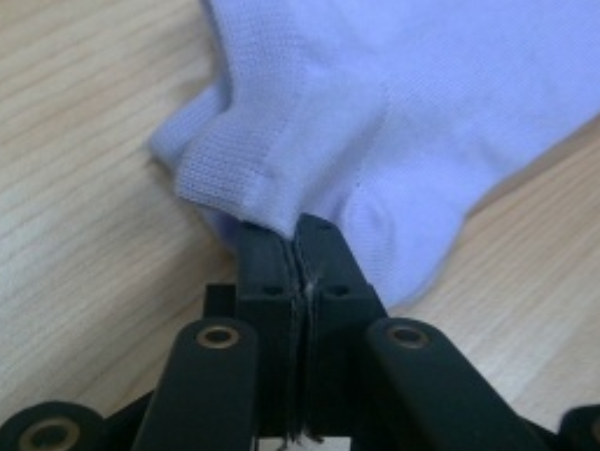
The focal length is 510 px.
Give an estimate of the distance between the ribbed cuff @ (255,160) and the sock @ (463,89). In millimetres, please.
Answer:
71
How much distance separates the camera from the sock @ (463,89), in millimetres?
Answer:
139
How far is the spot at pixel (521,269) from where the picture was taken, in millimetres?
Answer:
141
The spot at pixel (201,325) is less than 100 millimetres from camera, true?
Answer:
yep
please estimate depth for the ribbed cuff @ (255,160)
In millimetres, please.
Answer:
95
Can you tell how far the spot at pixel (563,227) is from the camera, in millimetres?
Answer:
150
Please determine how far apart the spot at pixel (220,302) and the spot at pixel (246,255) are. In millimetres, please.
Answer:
9
